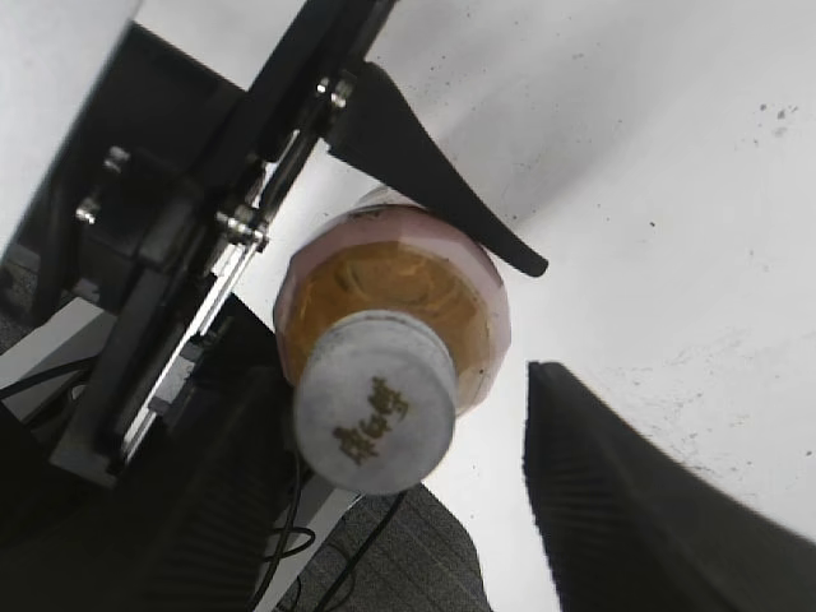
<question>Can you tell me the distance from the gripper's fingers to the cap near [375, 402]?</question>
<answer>13 mm</answer>
